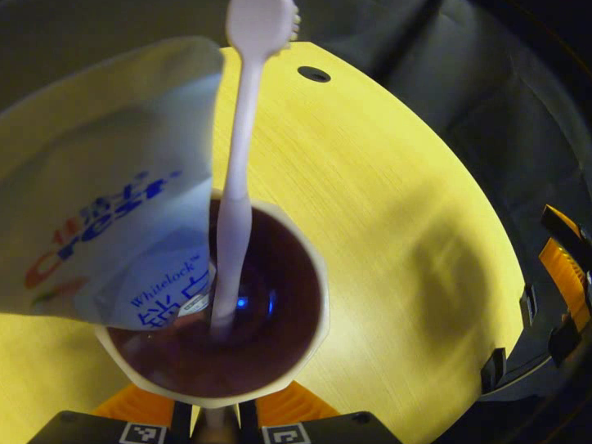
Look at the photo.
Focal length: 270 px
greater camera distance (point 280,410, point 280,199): Point 280,199.
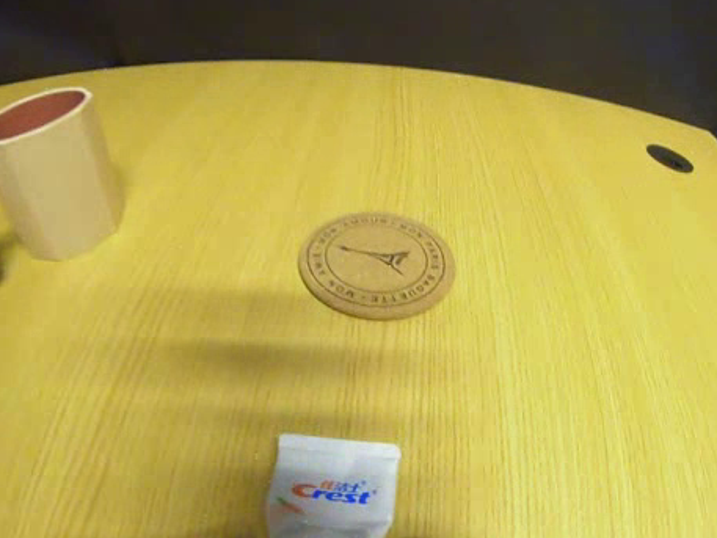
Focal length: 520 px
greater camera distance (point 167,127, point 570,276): Point 167,127.
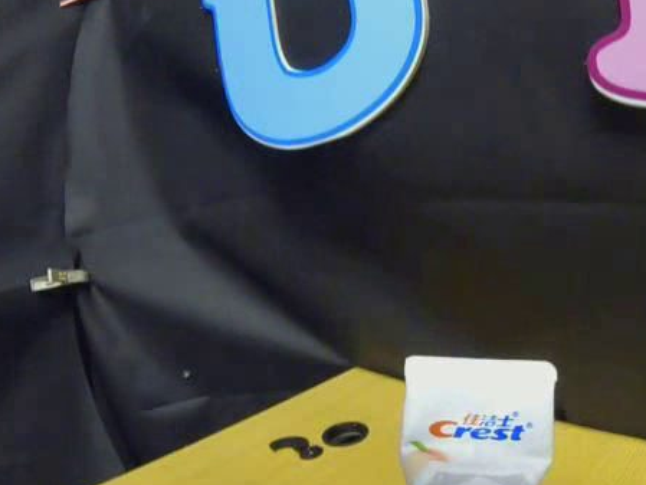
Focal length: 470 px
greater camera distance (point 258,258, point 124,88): Point 124,88.
